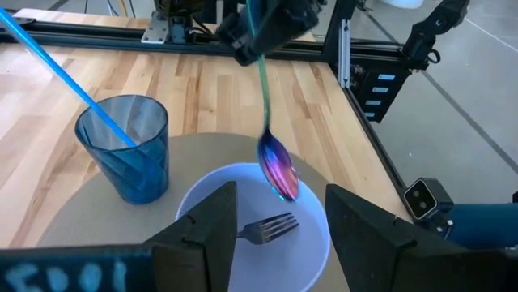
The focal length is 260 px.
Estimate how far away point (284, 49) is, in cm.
63.8
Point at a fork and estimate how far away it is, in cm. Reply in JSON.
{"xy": [267, 229], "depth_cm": 28.9}
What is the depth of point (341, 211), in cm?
9.0
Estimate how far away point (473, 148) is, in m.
1.797
